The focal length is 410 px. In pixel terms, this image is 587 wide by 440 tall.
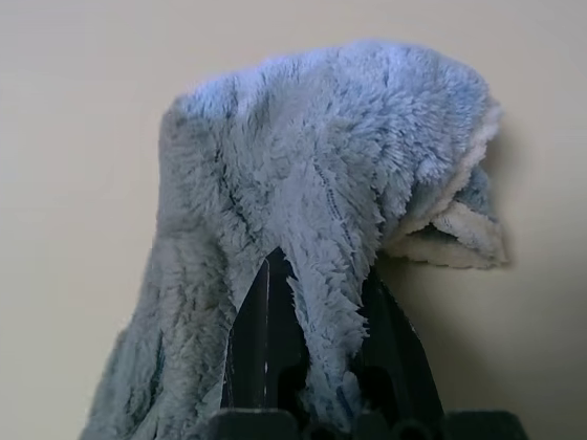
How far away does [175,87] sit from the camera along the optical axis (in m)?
0.20

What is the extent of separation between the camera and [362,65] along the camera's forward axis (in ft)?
0.41

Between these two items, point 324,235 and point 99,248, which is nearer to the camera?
point 324,235

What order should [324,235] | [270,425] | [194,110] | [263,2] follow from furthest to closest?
1. [263,2]
2. [194,110]
3. [324,235]
4. [270,425]

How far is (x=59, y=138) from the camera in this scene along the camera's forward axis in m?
0.22

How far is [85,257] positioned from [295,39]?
135 millimetres

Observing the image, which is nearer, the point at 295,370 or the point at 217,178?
the point at 295,370

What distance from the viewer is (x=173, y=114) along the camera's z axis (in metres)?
0.14

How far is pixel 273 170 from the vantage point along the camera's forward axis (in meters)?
0.12

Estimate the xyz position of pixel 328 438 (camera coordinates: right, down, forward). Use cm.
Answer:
(0.6, 3.4, 6.4)

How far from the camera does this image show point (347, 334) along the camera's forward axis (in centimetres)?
8.4

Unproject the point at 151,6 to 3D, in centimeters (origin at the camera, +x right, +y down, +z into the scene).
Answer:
(-8.2, -12.3, 23.7)

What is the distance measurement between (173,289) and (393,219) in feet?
0.22

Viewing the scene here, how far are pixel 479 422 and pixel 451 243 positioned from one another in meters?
0.08

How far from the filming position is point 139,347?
0.380ft

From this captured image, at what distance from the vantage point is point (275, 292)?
0.310 feet

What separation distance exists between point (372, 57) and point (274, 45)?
0.08 meters

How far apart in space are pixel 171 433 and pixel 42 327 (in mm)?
102

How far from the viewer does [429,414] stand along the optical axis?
0.231 ft

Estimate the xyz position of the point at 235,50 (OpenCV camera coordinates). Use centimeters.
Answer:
(-2.8, -8.1, 19.8)

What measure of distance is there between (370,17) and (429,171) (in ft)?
0.33

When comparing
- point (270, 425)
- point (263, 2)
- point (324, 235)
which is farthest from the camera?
point (263, 2)

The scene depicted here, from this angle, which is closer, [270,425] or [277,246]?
[270,425]
